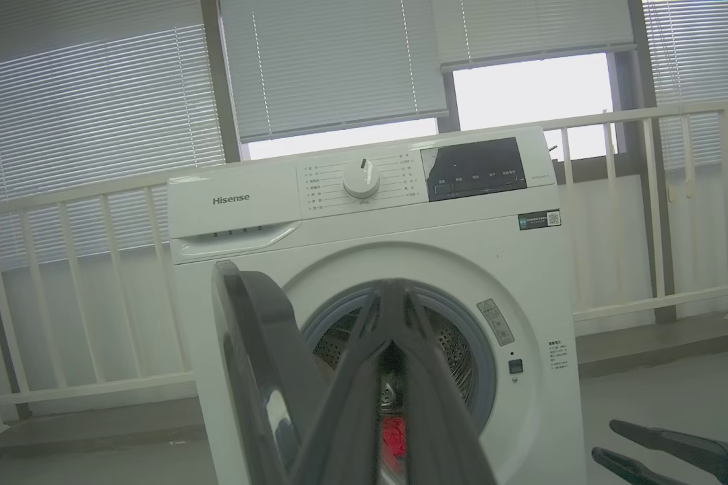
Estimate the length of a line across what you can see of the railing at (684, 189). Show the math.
True size ≈ 86.7 cm
Edge pixels: (678, 105), (694, 301)
Size in the image = sqrt((694 - 678)^2 + (301 - 105)^2) = 197 px
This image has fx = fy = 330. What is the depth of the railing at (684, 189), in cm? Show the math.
Distance = focal length * true size / size in the image = 330 * 86.7 / 197 = 145.2 cm
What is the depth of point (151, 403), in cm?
133.5
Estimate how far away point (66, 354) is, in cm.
117.4
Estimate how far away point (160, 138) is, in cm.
130.1
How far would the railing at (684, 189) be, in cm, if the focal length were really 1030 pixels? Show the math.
Distance = focal length * true size / size in the image = 1030 * 86.7 / 197 = 453.3 cm
